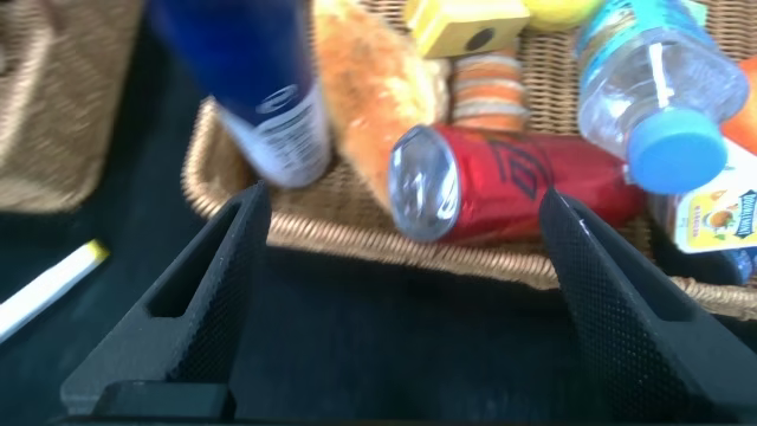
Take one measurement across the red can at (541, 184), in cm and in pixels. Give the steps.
Real size ~ 12.8 cm
Edge pixels: (389, 184), (627, 184)
Apparent size = 627 - 389 = 238 px
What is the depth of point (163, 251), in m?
0.254
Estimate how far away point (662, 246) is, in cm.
24.6
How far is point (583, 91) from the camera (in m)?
0.207
